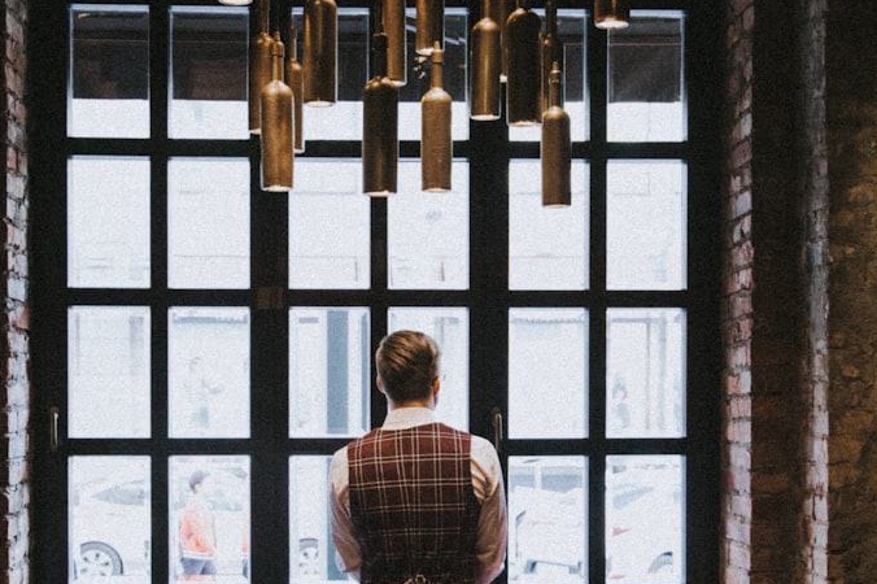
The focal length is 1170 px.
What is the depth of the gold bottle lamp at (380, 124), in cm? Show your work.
Opposite edges: (380, 33), (379, 197)
Actual span: about 28.2 cm
Span in the image = sqrt((380 - 379)^2 + (197 - 33)^2) = 164 px
Depth = focal length * actual span / span in the image = 1170 * 28.2 / 164 = 201.2 cm
